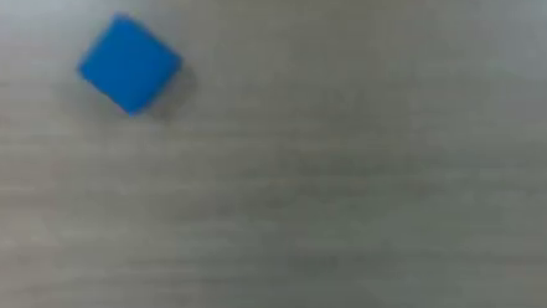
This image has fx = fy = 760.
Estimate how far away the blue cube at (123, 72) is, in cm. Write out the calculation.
Actual size ≈ 2.7 cm
Opposite edges: (106, 95), (154, 35)
Apparent size = √((154 − 106)² + (95 − 35)²) = 77 px
Distance from the camera = focal length × actual size ÷ apparent size = 760 × 2.7 ÷ 77 = 26.6 cm
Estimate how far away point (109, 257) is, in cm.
31.0
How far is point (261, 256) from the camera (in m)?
0.31
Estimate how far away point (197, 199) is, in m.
0.31
